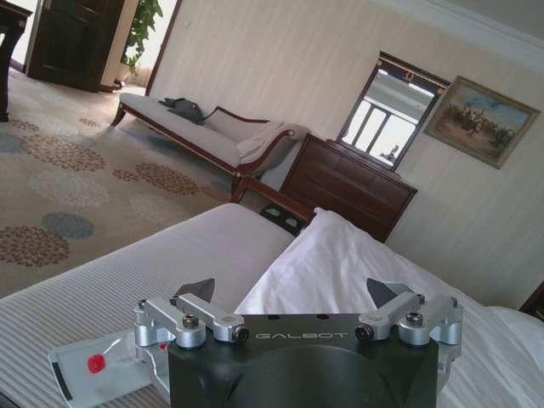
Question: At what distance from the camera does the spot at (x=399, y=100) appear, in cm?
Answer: Its depth is about 337.5 centimeters.

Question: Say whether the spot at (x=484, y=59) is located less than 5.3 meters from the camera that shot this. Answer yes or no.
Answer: yes

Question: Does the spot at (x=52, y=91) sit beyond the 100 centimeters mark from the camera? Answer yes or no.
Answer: yes

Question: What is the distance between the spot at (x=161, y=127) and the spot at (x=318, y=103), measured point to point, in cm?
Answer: Straight line: 166.3 centimeters.

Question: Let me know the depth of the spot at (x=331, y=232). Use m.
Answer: Around 1.539 meters.

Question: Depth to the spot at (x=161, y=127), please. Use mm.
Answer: 3395 millimeters from the camera.

